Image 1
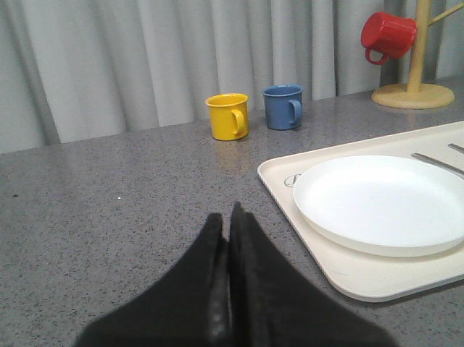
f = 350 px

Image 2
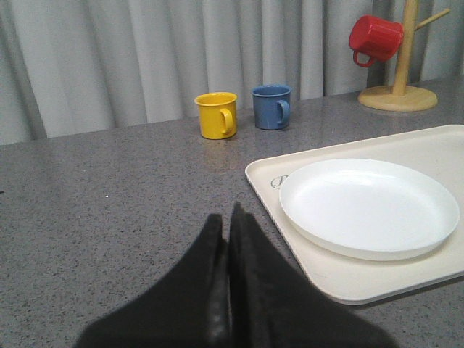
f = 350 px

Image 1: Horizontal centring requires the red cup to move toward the left.
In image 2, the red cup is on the right.
